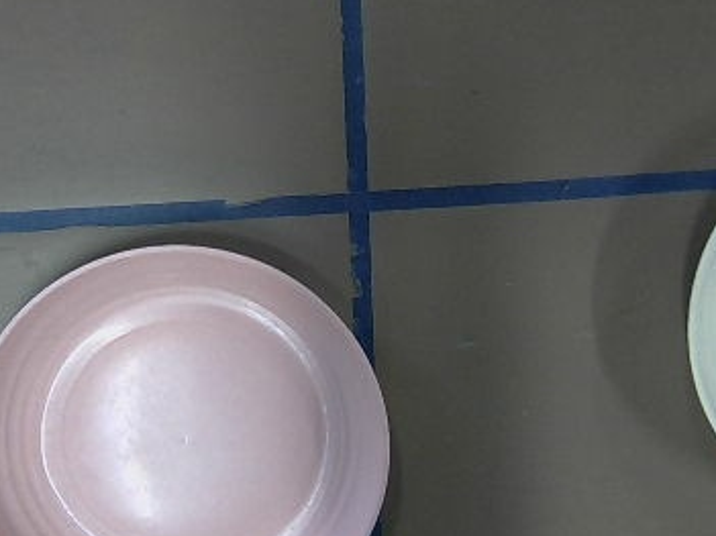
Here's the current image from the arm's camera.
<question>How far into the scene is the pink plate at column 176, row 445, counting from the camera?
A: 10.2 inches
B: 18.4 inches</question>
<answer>B</answer>
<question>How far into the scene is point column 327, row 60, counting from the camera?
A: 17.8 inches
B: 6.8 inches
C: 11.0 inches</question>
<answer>A</answer>
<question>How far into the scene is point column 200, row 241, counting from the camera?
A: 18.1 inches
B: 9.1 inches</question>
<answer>A</answer>
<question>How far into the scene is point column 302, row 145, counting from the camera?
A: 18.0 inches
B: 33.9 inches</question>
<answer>A</answer>
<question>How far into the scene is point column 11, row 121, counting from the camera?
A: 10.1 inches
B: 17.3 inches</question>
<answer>B</answer>
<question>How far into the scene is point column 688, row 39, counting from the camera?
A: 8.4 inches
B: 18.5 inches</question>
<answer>B</answer>
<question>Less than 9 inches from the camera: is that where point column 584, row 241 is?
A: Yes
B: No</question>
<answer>B</answer>
